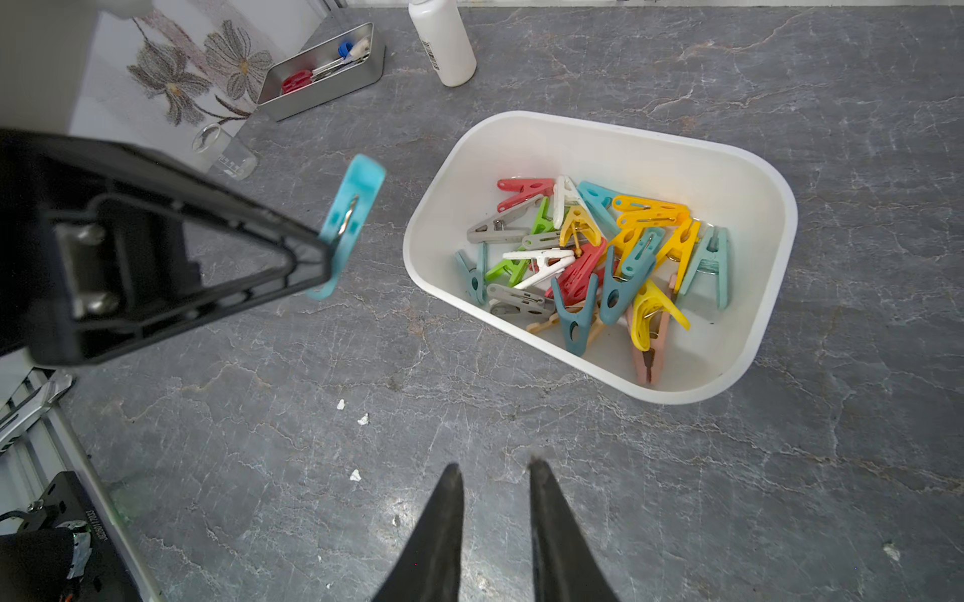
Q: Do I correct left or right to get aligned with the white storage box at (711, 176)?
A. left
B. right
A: B
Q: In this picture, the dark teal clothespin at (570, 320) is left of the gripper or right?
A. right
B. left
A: A
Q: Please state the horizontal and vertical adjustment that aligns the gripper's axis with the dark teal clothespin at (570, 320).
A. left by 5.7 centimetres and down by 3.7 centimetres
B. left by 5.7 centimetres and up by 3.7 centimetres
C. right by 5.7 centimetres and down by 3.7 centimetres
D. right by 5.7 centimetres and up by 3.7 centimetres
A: C
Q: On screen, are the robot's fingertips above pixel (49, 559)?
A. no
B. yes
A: B
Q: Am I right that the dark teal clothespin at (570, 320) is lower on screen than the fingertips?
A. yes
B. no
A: B
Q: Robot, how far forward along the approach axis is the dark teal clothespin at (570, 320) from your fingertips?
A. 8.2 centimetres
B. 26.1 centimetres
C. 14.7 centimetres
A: C
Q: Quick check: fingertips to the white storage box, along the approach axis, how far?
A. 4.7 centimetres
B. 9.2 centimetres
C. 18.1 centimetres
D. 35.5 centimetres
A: C
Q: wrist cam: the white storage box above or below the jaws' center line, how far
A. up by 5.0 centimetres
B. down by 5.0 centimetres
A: A
